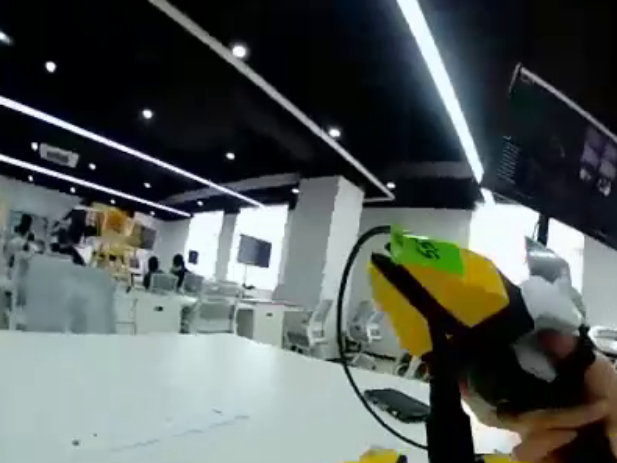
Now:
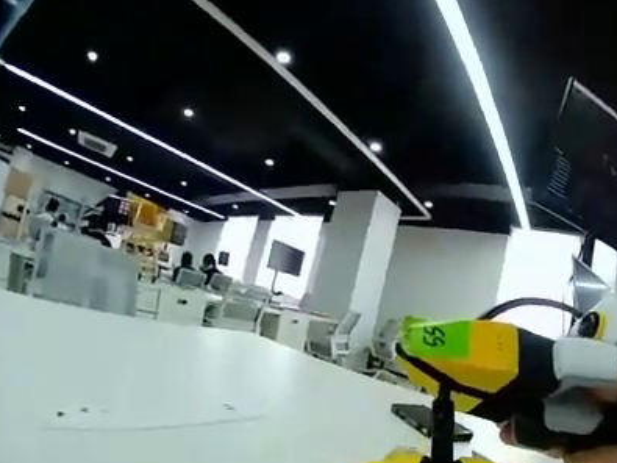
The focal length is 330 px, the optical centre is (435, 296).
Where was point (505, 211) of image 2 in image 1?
[467, 187]
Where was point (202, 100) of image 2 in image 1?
[161, 101]
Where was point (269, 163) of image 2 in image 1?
[230, 156]
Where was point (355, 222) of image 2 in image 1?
[320, 209]
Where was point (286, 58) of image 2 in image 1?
[242, 51]
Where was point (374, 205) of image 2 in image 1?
[337, 190]
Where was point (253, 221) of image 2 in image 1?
[219, 215]
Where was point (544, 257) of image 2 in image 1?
[508, 230]
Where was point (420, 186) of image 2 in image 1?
[382, 168]
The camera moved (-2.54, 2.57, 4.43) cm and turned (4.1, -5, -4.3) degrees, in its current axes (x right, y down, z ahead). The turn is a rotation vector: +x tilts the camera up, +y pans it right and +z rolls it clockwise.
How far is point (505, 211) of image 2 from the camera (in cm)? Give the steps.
In image 1: (467, 187)
Lens distortion: small
Without the rotation = (467, 187) rotated by (-4.1, 5, 4.3) degrees = (503, 215)
Parallax in y = 215 - 211 = 4 px, too small to triangulate
Depth ≈ 481.9 cm
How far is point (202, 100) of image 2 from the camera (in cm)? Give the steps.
In image 1: (161, 101)
Lens distortion: too large to triangulate
Depth ≈ 272.3 cm
